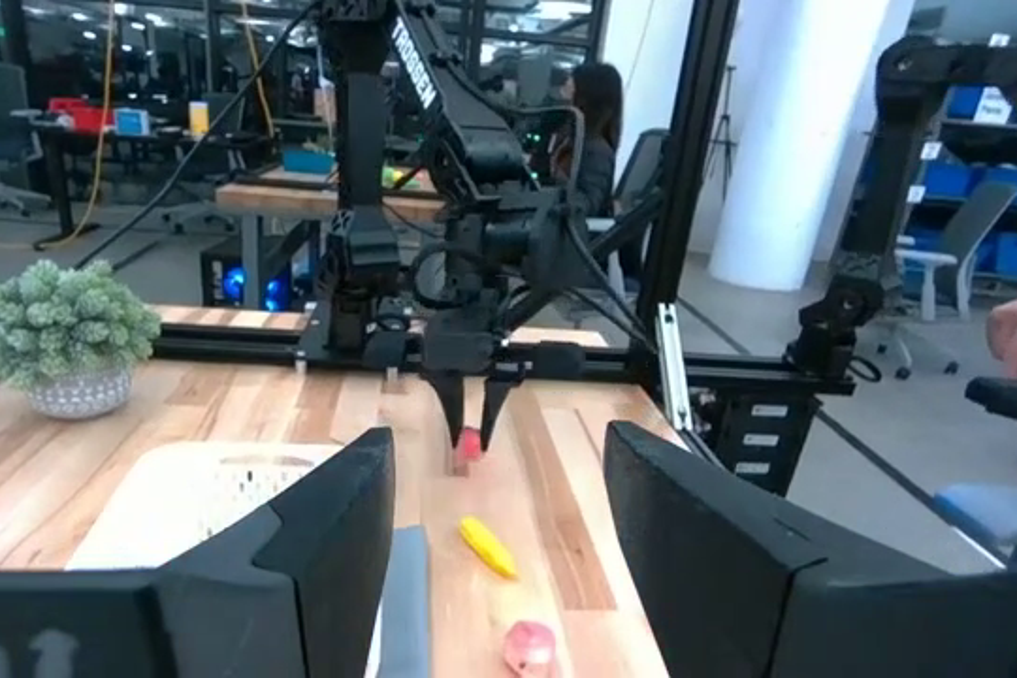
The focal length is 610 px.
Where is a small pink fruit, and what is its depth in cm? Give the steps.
Location: (530, 646)
Edges: (503, 649), (554, 649)
Apparent size = 554 - 503 = 51 px
True size ≈ 2.9 cm
Distance = focal length · true size / apparent size = 610 · 2.9 / 51 = 34.7 cm
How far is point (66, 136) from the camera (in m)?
4.24
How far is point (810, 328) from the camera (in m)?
0.76
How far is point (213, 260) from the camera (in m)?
2.58
